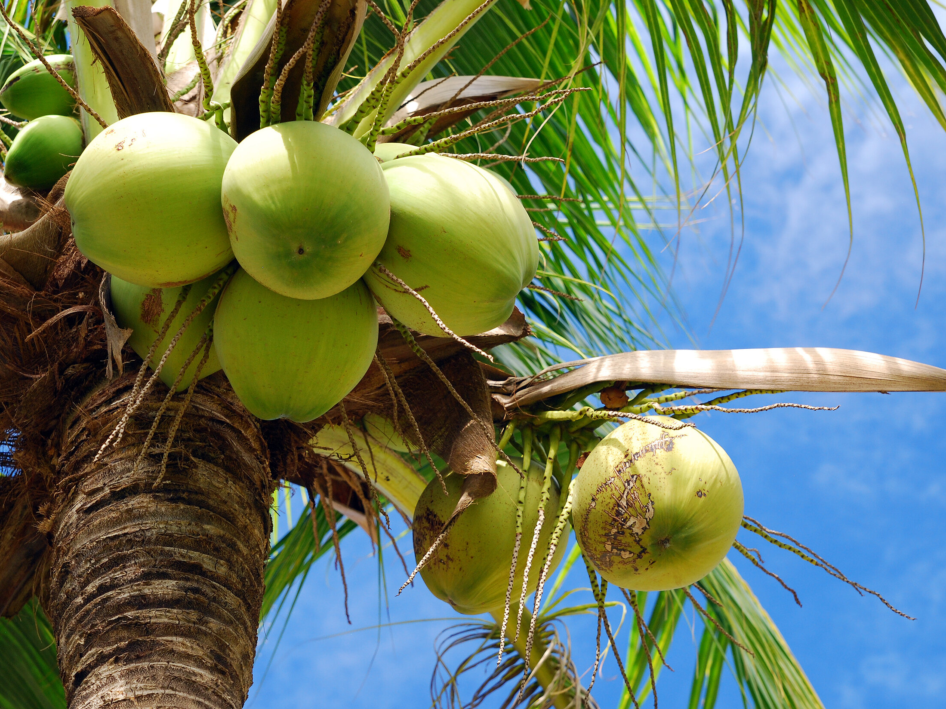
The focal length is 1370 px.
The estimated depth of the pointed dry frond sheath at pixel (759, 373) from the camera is 1.82 metres.
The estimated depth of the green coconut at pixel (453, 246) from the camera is 1.55 metres.
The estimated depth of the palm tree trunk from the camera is 1.66 metres.
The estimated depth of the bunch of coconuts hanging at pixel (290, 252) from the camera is 1.47 metres.
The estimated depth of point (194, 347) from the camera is 1.69 metres.
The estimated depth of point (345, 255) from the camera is 1.49 metres.
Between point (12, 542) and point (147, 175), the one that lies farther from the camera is point (12, 542).
